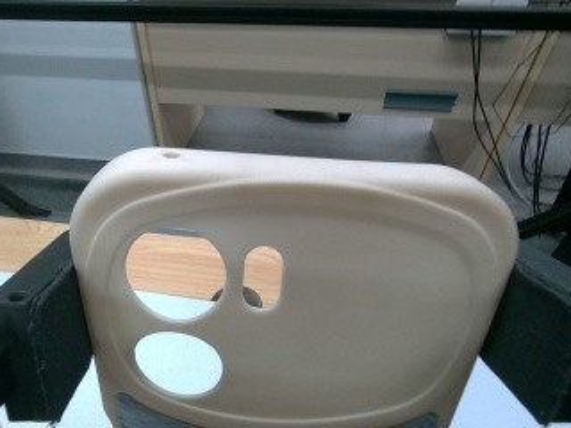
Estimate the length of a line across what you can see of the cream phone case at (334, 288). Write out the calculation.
Real span ≈ 7.9 cm
Opposite edges: (81, 288), (504, 288)
Apparent span = 504 - 81 = 423 px
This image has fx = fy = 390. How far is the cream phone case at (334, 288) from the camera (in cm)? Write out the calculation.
Distance from the camera = focal length × real span / apparent span = 390 × 7.9 / 423 = 7.3 cm
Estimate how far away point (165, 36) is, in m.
1.246
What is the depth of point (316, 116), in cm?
200.7
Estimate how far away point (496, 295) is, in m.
0.071
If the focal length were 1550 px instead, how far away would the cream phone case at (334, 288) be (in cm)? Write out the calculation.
Distance from the camera = focal length × real span / apparent span = 1550 × 7.9 / 423 = 28.9 cm
